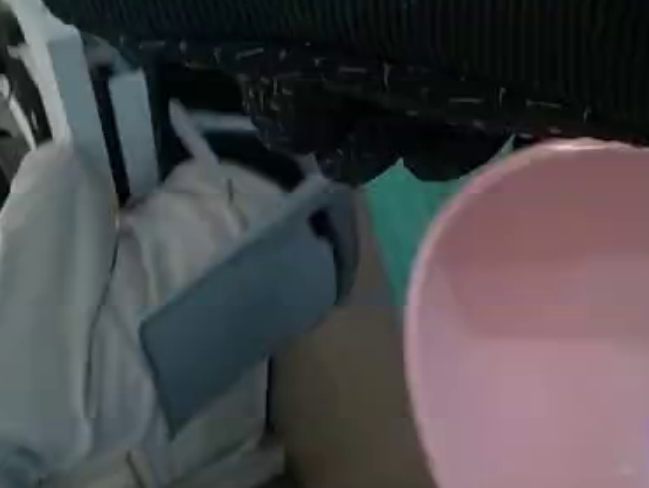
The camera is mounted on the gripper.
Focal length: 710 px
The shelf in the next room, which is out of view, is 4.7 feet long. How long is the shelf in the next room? 4.7 feet
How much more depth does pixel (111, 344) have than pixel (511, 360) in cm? 67cm
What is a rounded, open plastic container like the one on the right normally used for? It is normally used for holding things, such as water or small items.
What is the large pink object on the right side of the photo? It looks like a pink plastic basin or bowl.
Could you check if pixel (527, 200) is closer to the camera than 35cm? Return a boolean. True
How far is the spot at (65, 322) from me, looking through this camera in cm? 88cm
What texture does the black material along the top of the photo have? It has a ribbed texture of fine parallel lines.
